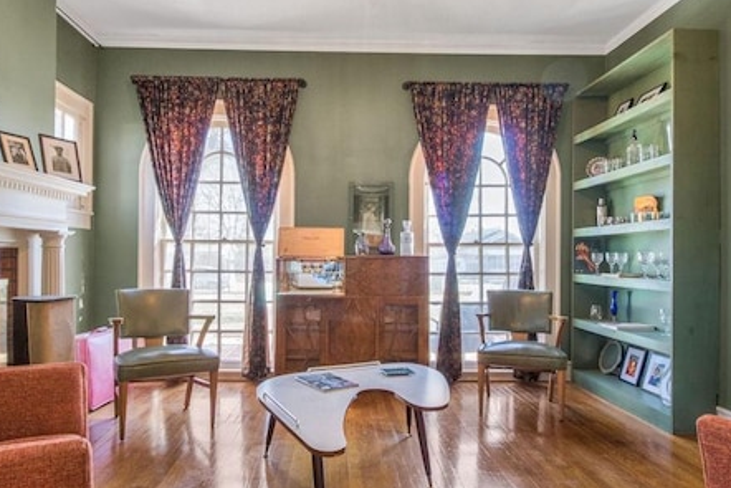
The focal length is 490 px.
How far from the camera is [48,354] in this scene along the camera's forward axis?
8.89 ft

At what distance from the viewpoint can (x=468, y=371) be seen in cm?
469

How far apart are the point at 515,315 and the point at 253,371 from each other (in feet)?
7.51

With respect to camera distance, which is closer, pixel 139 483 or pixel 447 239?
pixel 139 483

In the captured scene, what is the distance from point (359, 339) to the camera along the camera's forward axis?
4186 millimetres

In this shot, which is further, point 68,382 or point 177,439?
point 177,439

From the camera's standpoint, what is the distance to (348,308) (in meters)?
4.20

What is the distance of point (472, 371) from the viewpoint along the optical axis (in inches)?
185

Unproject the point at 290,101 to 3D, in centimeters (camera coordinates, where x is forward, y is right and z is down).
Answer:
(443, -69, -129)

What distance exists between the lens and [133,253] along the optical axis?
4447mm

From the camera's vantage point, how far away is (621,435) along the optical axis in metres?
3.26

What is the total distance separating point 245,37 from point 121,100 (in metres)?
1.28

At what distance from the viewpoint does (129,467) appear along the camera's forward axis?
2.61 m

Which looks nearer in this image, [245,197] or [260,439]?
[260,439]

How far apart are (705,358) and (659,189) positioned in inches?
50.4

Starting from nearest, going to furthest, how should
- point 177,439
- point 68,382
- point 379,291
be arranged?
point 68,382 → point 177,439 → point 379,291

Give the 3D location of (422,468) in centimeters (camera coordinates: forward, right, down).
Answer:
(267, 30, 120)

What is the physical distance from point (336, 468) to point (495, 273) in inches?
107

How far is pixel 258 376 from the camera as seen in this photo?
172 inches

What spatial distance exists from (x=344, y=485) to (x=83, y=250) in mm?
3162

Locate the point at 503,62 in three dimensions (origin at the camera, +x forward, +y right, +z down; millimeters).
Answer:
(4669, 1286, -1708)

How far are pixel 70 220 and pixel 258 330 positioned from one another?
5.93 feet

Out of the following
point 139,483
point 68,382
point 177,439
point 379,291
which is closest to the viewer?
point 68,382
